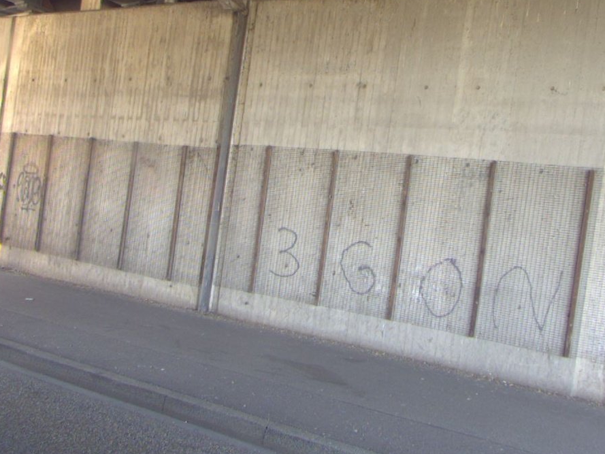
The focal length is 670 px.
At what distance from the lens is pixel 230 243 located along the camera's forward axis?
977cm

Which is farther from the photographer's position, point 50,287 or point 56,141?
point 56,141

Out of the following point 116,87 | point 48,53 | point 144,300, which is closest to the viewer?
point 144,300

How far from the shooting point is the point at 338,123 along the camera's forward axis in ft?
29.6

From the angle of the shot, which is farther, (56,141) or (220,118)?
(56,141)

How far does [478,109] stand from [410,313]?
2513 mm

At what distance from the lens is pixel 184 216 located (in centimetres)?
1023

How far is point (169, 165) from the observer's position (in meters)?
10.5

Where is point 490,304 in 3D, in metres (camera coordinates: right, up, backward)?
(2.18, -0.87, -7.84)

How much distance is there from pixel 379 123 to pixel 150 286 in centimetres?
437

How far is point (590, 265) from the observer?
24.0ft

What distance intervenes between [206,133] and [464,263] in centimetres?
435

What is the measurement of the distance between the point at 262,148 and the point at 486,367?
423cm

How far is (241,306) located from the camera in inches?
377

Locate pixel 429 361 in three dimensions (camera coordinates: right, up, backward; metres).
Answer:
(1.54, -1.56, -8.12)

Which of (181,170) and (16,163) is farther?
(16,163)

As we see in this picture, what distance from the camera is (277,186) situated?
943cm

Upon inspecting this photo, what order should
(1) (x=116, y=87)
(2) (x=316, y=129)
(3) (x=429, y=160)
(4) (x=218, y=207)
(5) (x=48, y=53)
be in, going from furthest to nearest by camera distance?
(5) (x=48, y=53), (1) (x=116, y=87), (4) (x=218, y=207), (2) (x=316, y=129), (3) (x=429, y=160)

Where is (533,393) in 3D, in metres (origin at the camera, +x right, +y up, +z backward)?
(2.46, -1.72, -7.17)

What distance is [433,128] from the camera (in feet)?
27.4

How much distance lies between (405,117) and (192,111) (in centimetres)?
348

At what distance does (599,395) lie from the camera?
7.20m

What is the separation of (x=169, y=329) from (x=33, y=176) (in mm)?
5340
